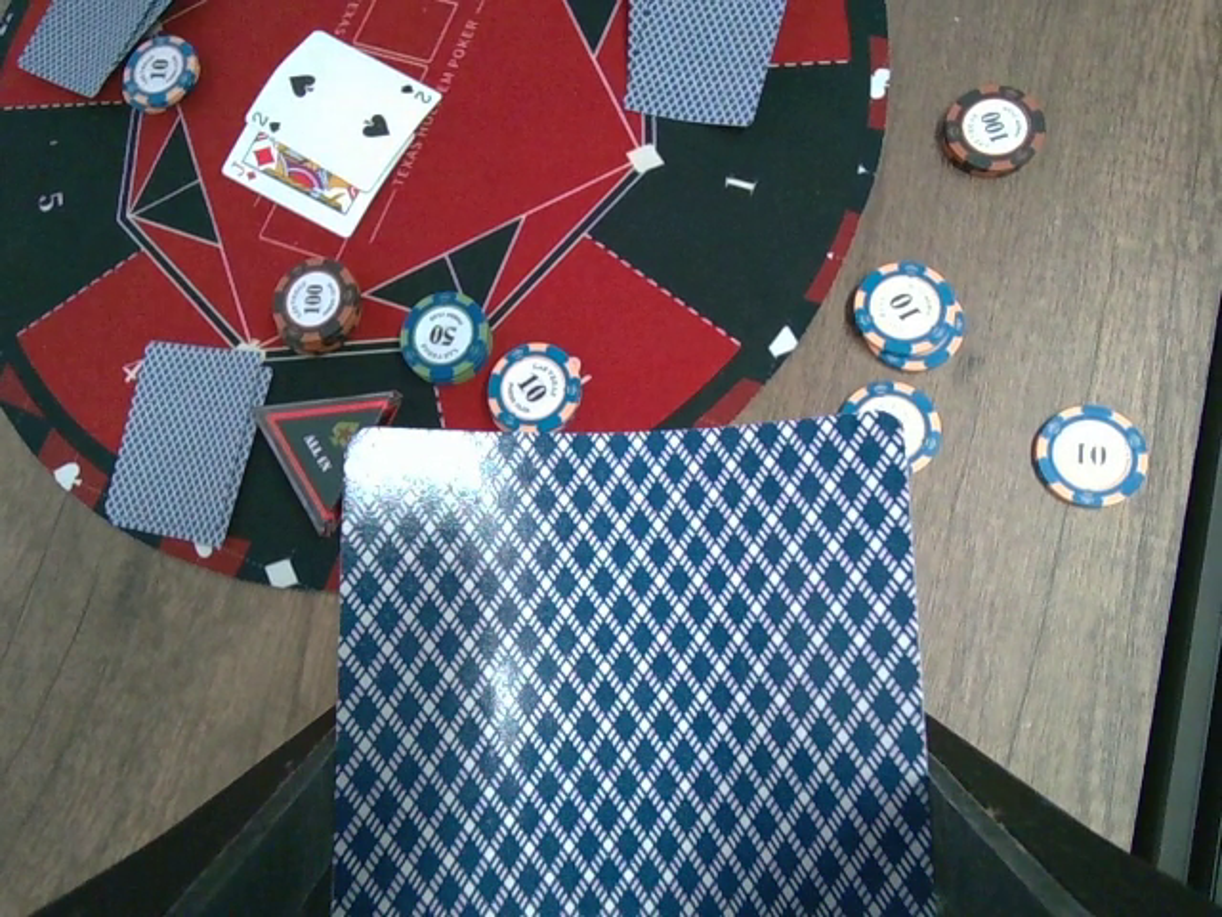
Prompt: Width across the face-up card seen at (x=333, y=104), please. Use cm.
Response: about 5.9 cm

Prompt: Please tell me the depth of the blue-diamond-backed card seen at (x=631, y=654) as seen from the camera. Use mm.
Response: about 76 mm

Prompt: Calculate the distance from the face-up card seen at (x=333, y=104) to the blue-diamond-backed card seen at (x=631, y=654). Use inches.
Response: about 15.0 in

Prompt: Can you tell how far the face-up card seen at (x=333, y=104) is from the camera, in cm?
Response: about 36.8 cm

